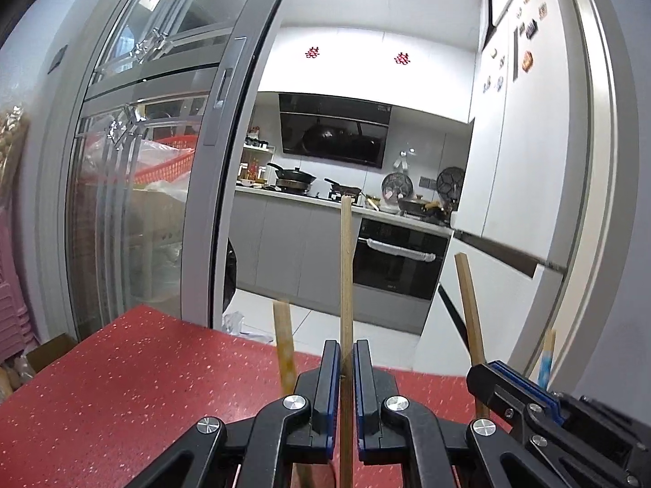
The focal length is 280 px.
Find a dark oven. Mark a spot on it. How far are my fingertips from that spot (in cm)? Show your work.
Where the fingertips would meet: pixel (347, 349), depth ≈ 13.1 cm
Dark oven: pixel (401, 260), depth ≈ 181.8 cm
Ahead = object depth - fingertip depth = 181.8 - 13.1 = 168.7 cm
Right of the fingertips ≈ 35.0 cm
Down from the fingertips ≈ -14.2 cm
Distance = √(ahead² + right² + down²) = √(168.7² + 35.0² + (-14.2)²) = 172.9 cm
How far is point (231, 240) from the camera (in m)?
1.972
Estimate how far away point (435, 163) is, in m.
2.057
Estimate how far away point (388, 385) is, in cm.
9.1
